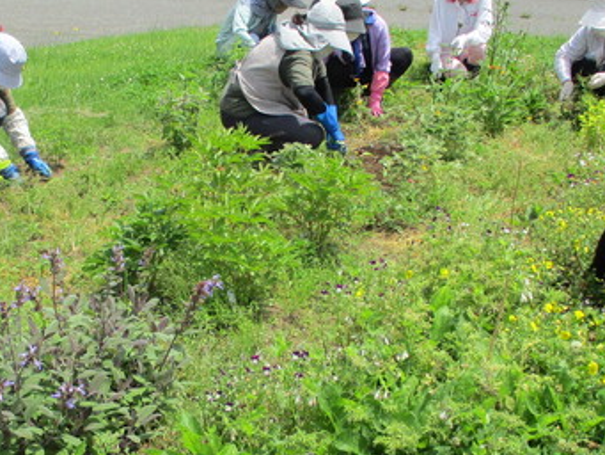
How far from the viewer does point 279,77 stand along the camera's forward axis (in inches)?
235

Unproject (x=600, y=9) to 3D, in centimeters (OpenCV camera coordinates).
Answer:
(241, -176, 732)

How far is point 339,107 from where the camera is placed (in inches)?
303

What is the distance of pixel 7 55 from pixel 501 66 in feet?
14.8

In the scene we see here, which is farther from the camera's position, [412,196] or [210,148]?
[412,196]

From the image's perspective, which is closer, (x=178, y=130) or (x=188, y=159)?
(x=188, y=159)

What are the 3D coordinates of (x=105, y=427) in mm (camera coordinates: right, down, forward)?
(-662, 672, 2689)

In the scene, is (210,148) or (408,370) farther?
(210,148)

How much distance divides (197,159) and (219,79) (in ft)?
10.8

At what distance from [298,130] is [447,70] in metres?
2.82

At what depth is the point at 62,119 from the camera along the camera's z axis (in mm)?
7128

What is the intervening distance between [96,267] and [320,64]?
3165mm

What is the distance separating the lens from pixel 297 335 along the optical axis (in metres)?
3.72

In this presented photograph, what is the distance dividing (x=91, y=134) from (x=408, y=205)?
2934mm

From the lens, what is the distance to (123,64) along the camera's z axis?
9467 mm

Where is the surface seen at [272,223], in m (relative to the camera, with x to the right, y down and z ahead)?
(-0.16, -0.02, 4.37)

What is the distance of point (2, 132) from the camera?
6.48 meters

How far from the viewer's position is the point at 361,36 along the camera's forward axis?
766 cm

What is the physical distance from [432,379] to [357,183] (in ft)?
5.91

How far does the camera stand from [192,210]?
3759 mm

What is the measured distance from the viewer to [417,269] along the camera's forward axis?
13.4 feet

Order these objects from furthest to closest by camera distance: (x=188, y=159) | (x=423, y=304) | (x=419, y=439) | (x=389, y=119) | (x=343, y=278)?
(x=389, y=119)
(x=188, y=159)
(x=343, y=278)
(x=423, y=304)
(x=419, y=439)

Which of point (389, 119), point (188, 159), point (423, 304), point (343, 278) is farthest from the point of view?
point (389, 119)
